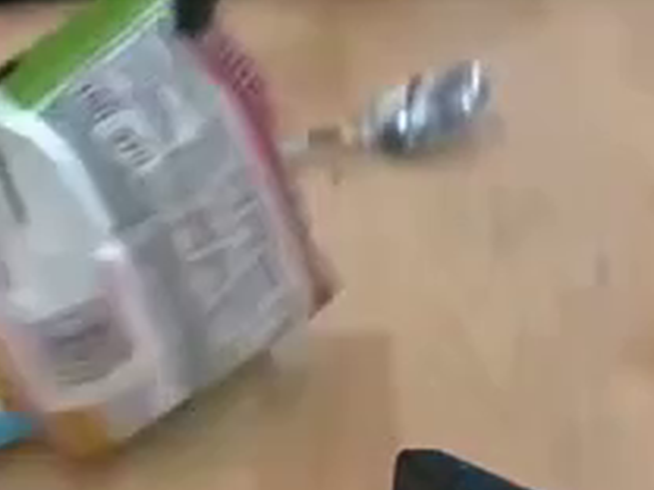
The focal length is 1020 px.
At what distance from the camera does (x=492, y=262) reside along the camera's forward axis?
0.416 m

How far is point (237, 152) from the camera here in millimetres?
293

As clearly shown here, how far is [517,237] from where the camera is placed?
1.400 feet

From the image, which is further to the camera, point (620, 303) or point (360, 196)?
point (360, 196)

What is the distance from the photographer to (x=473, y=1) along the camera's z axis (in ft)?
1.864

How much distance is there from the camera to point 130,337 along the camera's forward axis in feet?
0.971

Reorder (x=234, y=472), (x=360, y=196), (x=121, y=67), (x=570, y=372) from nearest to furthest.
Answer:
(x=121, y=67), (x=234, y=472), (x=570, y=372), (x=360, y=196)

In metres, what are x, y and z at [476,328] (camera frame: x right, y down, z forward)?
(0.051, 0.031, 0.389)

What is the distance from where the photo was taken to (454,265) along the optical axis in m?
0.414

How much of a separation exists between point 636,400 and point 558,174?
0.122m

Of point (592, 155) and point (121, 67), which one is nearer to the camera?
point (121, 67)

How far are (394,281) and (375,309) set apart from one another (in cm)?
1.7

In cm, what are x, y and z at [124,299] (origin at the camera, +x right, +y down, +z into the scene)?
(-5.8, 1.6, 28.8)

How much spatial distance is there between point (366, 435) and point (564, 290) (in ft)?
0.326

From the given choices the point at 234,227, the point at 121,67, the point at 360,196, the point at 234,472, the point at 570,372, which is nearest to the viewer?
the point at 121,67

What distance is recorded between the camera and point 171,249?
0.290 metres

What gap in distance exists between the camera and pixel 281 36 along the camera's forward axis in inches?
21.67

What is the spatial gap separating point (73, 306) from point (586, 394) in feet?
0.581

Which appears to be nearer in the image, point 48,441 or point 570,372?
point 48,441

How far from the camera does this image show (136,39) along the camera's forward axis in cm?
26.7

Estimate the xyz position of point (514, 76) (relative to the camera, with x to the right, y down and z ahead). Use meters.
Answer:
(0.082, -0.077, 0.513)

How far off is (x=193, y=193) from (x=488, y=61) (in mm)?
272

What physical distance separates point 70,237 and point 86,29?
2.20 inches
